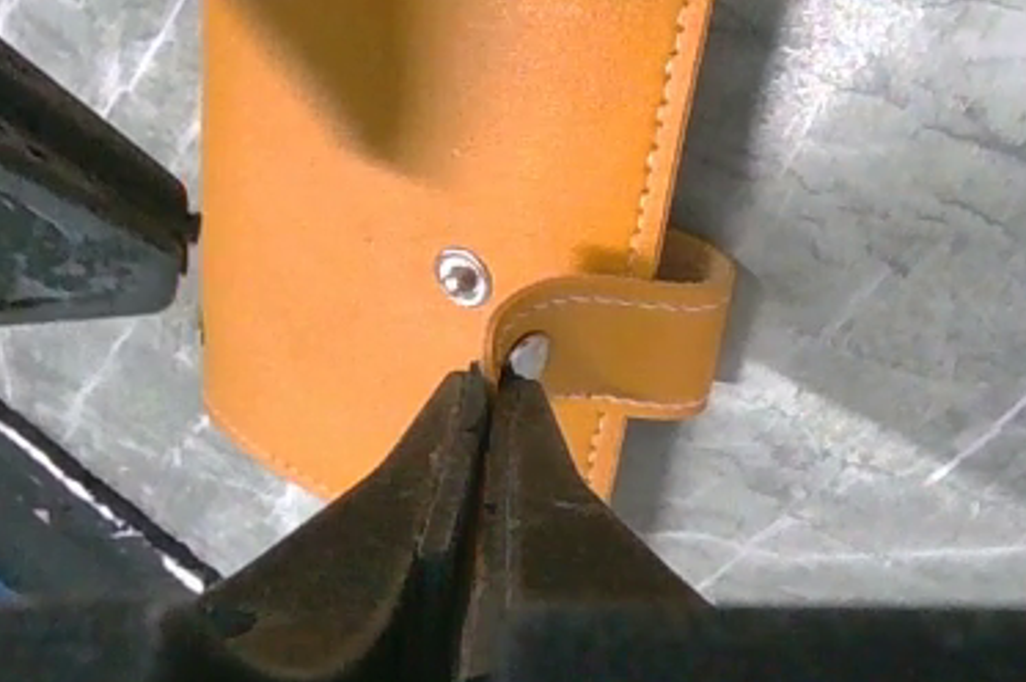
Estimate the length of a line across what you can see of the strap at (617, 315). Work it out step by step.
Actual size ≈ 2.6 cm
Edge pixels: (515, 292), (719, 338)
Size in pixels = √((719 - 515)² + (338 - 292)²) = 209 px
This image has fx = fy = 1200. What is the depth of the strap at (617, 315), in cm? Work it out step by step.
Depth = focal length × actual size / size in pixels = 1200 × 2.6 / 209 = 14.9 cm
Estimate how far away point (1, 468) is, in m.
0.296
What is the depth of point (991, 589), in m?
0.156
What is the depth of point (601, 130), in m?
0.142
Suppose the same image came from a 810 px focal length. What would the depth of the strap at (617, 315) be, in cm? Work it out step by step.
Depth = focal length × actual size / size in pixels = 810 × 2.6 / 209 = 10.1 cm
